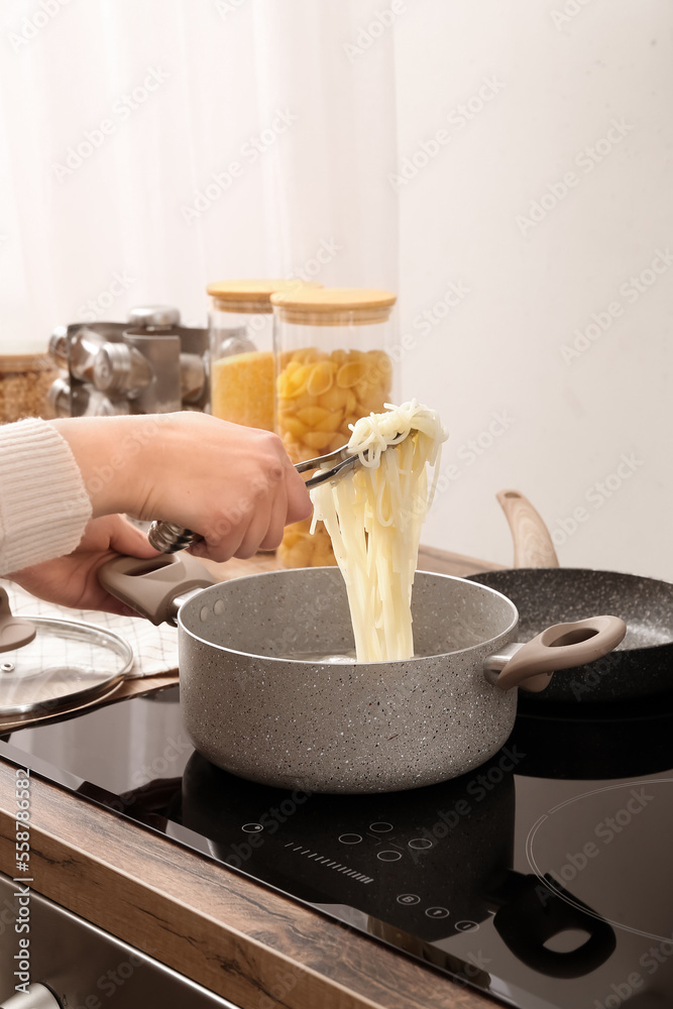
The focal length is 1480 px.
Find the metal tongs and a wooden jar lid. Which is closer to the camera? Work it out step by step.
Metal tongs: at (186, 536), depth ≈ 107.2 cm
Wooden jar lid: at (334, 306), depth ≈ 140.7 cm
Compare the depths: 107.2 < 140.7
Answer: metal tongs
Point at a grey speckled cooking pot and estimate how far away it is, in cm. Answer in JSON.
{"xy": [359, 696], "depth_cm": 90.8}
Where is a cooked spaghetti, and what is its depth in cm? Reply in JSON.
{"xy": [381, 523], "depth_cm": 114.3}
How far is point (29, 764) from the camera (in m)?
1.00
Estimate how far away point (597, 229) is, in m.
1.87
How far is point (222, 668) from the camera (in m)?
0.94
